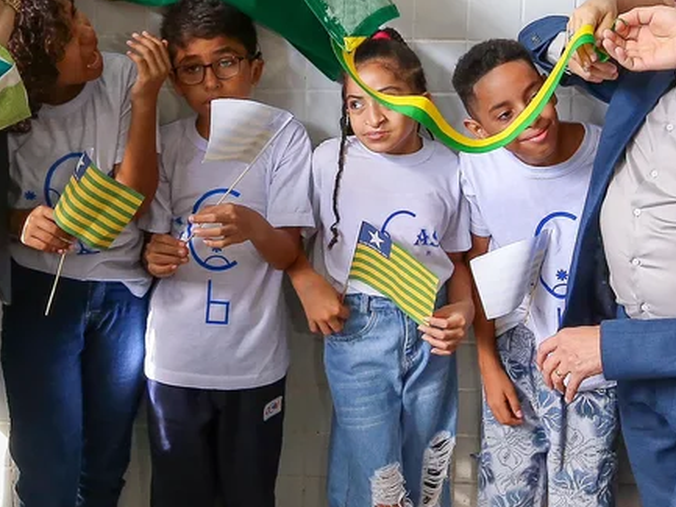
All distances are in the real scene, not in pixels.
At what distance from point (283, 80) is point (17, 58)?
587 millimetres

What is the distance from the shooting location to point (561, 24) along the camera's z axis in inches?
93.3

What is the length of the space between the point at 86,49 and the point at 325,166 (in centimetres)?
56

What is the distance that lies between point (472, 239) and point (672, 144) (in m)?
0.55

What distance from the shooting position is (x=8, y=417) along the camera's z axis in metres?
2.84

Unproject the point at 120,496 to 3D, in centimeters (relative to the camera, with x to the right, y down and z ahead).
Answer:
(-52, 59, 294)

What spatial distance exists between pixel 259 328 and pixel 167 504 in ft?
1.49

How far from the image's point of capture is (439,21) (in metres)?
2.60

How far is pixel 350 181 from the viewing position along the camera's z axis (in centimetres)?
254

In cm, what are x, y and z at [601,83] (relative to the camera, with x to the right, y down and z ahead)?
(54, -35, 231)

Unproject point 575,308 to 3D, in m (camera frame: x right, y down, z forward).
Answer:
(0.48, 0.11, 2.30)

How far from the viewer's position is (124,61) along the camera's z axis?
2.55 m

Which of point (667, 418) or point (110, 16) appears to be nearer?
point (667, 418)

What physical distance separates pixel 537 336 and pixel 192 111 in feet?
3.04

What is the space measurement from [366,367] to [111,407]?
0.57 m

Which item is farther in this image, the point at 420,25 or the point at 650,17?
the point at 420,25

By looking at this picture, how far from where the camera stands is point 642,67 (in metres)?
2.03

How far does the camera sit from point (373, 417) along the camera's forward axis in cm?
258

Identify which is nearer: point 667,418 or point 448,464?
point 667,418

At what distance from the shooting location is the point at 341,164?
2.54 meters

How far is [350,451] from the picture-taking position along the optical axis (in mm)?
2607
